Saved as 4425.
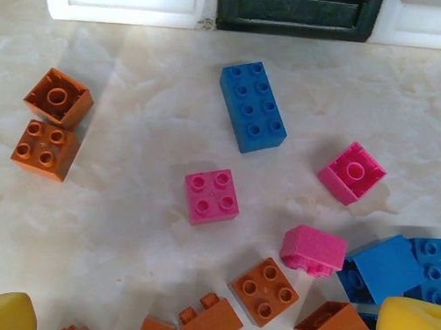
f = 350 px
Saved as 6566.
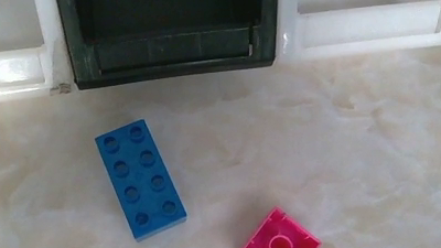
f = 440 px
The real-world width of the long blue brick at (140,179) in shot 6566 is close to 3 centimetres.
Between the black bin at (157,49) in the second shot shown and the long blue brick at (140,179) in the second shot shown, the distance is 8 centimetres.
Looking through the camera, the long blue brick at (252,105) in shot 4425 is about 25 centimetres away.
